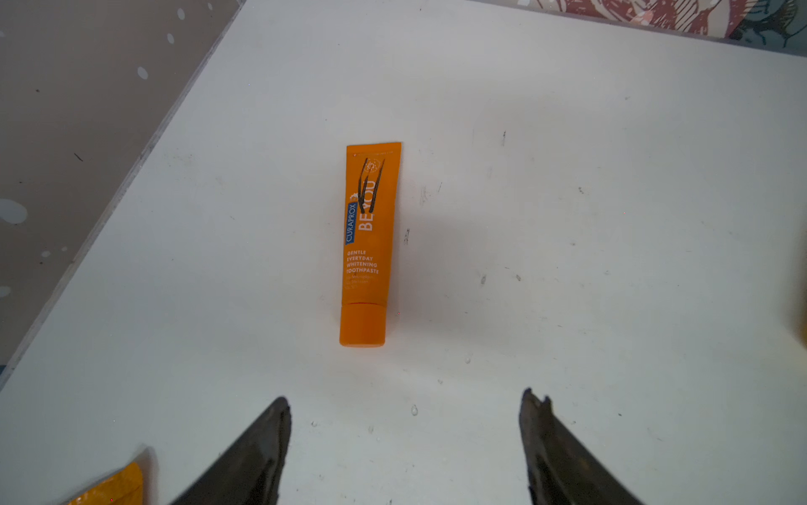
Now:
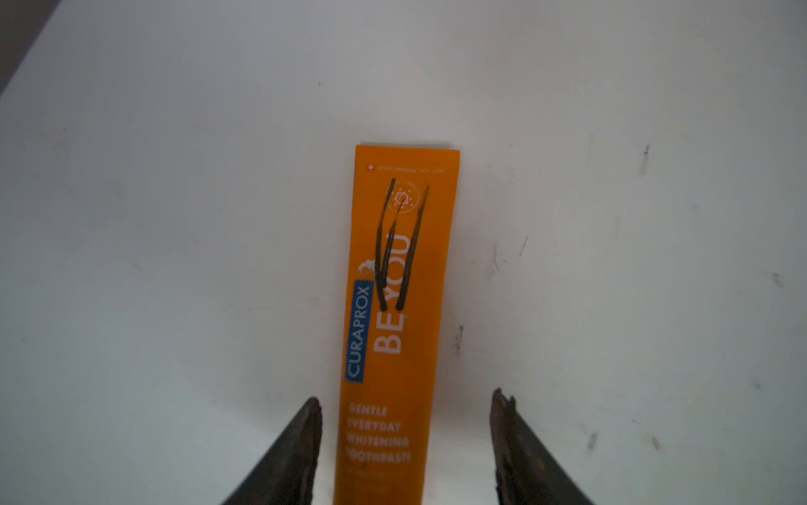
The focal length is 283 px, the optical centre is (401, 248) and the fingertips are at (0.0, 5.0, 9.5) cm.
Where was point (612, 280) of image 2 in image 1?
[488, 198]
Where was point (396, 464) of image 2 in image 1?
[371, 273]
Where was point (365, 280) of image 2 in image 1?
[353, 202]
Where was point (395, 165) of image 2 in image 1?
[367, 152]
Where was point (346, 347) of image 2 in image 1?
[345, 230]
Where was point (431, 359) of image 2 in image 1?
[388, 234]
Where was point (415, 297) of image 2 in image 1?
[379, 206]
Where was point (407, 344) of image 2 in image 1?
[375, 226]
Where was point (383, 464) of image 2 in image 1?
[364, 272]
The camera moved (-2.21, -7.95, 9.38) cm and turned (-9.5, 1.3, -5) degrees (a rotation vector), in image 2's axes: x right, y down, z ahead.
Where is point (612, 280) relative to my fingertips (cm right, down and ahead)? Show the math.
Same point in image 1: (488, 198)
Lens distortion: small
Corrected for the turn = (488, 198) rotated by (9.5, -1.3, 5) degrees = (491, 156)
Shift in y = 156 − 280 = -124 px
Pixels from centre = 156 − 248 = -92 px
Depth = (focal length × move down − pixels from centre × move ahead) / shift = (283 × (-7.95) − (-92) × 9.38) / (-124) = (-2249.85 − (-862.96)) / (-124) = -1386.89 / (-124) = 11.2 cm
Right of the camera = (x − centre x) × depth / focal length = (612 − 401) × 11.2 / 283 = 8.4 cm
Down from the camera = (y − centre y) × depth / focal length = (280 − 248) × 11.2 / 283 = 1.3 cm
Offset = (right, down, depth) − fingertips = (8.4, 1.3, 11.2) − (0.0, 5.0, 9.5) = (8.4, -3.7, 1.7) cm
Between the fingers? no
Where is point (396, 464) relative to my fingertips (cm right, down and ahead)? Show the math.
Same point in image 1: (371, 273)
Lens distortion: small
Corrected for the turn = (371, 273) rotated by (9.5, -1.3, 5) degrees = (364, 223)
Shift in y = 223 − 464 = -241 px
Pixels from centre = 223 − 248 = -25 px
Depth = (focal length × move down − pixels from centre × move ahead) / shift = (283 × (-7.95) − (-25) × 9.38) / (-241) = (-2249.85 − (-234.5)) / (-241) = -2015.35 / (-241) = 8.4 cm
Right of the camera ≈ -0.2 cm
Down from the camera ≈ 6.0 cm
Offset = (right, down, depth) − fingertips = (-0.2, 6.0, 8.4) − (0.0, 5.0, 9.5) = (-0.2, 1.0, -1.1) cm
Between the fingers? yes
